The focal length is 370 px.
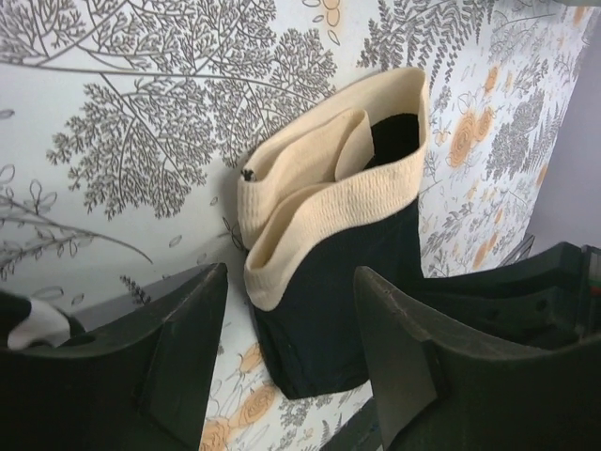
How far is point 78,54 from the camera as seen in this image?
0.320 ft

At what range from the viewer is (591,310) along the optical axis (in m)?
0.194

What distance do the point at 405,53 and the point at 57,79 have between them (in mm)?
173

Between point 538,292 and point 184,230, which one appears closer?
point 184,230

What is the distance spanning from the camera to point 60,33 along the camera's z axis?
0.306 ft

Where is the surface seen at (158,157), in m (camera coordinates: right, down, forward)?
(-0.045, -0.024, 0.123)

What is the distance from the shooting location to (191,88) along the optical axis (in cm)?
12.3

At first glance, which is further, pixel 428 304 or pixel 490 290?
pixel 428 304

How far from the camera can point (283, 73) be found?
0.485 feet

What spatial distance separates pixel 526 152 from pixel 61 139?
508 millimetres

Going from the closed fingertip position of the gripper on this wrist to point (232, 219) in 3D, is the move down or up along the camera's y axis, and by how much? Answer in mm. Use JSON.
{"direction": "up", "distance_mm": 22}

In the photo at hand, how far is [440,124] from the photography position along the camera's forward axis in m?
0.263

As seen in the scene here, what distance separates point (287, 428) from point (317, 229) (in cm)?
17.1

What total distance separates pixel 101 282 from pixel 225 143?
66mm

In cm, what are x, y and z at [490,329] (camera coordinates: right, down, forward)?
(12.1, 6.2, 22.4)

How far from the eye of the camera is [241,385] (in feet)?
0.657

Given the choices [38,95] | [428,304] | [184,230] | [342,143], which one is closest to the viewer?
[38,95]

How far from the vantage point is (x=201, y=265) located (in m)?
0.152

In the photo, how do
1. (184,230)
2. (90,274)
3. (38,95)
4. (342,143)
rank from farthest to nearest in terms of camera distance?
(342,143), (184,230), (90,274), (38,95)

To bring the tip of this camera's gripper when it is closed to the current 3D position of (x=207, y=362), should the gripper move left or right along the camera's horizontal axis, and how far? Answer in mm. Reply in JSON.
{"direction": "left", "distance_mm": 26}

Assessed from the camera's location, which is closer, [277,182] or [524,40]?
[277,182]

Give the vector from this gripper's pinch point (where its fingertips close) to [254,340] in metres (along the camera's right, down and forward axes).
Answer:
(-0.019, 0.041, 0.045)

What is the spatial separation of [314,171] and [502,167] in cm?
33.0

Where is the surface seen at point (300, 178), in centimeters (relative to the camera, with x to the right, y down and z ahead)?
(0.3, -2.2, 16.5)

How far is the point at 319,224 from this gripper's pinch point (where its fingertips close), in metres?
0.025

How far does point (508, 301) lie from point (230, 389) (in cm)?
17.2

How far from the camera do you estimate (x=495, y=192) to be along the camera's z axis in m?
0.420
